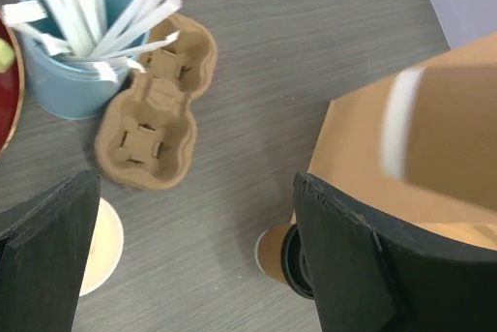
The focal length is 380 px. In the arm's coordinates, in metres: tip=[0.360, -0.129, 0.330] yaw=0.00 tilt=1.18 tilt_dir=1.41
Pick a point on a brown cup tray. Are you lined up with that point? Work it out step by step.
Brown cup tray: at (146, 137)
Going straight down, the gripper lands at: (111, 210)
Error right in the picture ≈ 0.050 m
Error up in the picture ≈ 0.092 m
Picture right, in the arm's axes = (cos(yaw), sin(yaw)) = (cos(0.00), sin(0.00)) = (1.000, 0.000)
Picture up, in the arm's axes = (-sin(yaw), cos(yaw)) = (0.000, 1.000)
Move = error right × picture right + error up × picture up = 0.050 × (1.000, 0.000) + 0.092 × (0.000, 1.000) = (0.050, 0.092) m
Goal = tip + move = (0.360, -0.129) + (0.050, 0.092) = (0.410, -0.037) m
Length of the move = √(0.050² + 0.092²) = 0.105 m
Lined up (within 0.02 m)? 0.105 ≥ 0.02, so no
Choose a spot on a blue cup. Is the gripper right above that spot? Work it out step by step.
Blue cup: at (71, 93)
Going straight down, the gripper lands at: (111, 210)
Error right in the picture ≈ -0.043 m
Error up in the picture ≈ 0.107 m
Picture right, in the arm's axes = (cos(yaw), sin(yaw)) = (cos(0.00), sin(0.00)) = (1.000, 0.000)
Picture up, in the arm's axes = (-sin(yaw), cos(yaw)) = (0.000, 1.000)
Move = error right × picture right + error up × picture up = -0.043 × (1.000, 0.000) + 0.107 × (0.000, 1.000) = (-0.043, 0.107) m
Goal = tip + move = (0.360, -0.129) + (-0.043, 0.107) = (0.317, -0.022) m
Length of the move = √((-0.043)² + 0.107²) = 0.115 m
Lined up (within 0.02 m)? 0.115 ≥ 0.02, so no
